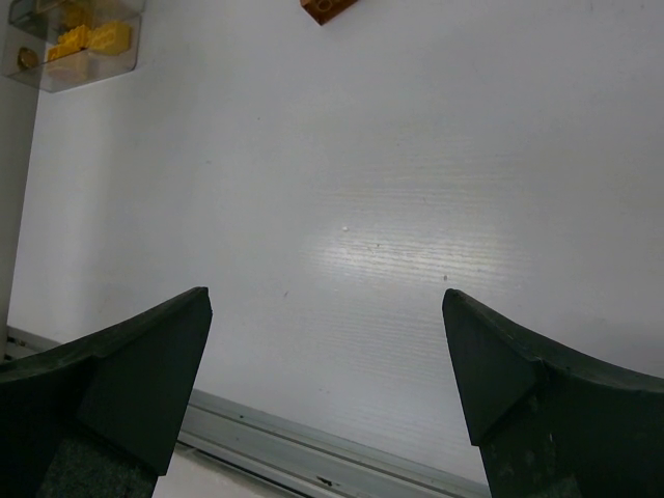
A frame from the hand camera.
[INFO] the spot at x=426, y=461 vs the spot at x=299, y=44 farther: The spot at x=299, y=44
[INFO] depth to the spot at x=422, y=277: 30.6 centimetres
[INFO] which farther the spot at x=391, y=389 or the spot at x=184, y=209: The spot at x=184, y=209
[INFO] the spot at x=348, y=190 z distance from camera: 34.7 centimetres
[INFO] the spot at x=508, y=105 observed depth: 28.6 centimetres
